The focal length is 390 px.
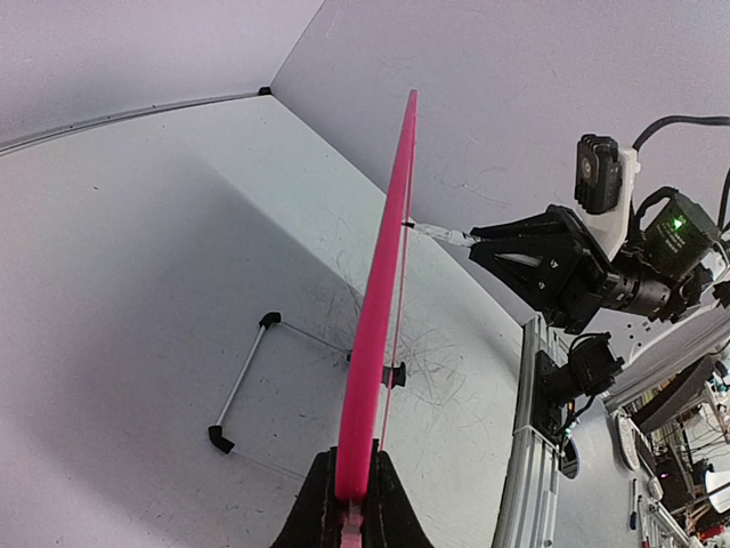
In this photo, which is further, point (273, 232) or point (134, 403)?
point (273, 232)

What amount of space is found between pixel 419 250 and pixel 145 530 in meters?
0.576

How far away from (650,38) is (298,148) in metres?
0.665

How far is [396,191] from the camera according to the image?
13.1 cm

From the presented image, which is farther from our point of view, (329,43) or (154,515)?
(329,43)

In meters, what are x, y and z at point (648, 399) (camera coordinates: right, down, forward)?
(0.937, 0.421, 0.947)

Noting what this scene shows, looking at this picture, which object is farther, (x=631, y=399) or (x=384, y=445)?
(x=631, y=399)

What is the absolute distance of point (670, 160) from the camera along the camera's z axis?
0.518 metres

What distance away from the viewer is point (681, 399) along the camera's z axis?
0.875 metres

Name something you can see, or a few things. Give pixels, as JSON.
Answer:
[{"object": "wire stand", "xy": [241, 378]}]

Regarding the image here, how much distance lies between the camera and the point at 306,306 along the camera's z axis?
1.429ft

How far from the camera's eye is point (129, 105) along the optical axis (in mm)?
475

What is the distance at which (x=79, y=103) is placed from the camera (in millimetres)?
388

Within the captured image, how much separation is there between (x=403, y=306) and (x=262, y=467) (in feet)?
1.022

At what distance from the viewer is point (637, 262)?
0.896 feet

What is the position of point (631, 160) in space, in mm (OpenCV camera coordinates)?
(191, -74, 216)

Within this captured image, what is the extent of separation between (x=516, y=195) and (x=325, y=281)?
41.3 cm

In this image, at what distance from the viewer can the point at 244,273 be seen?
41.2 cm
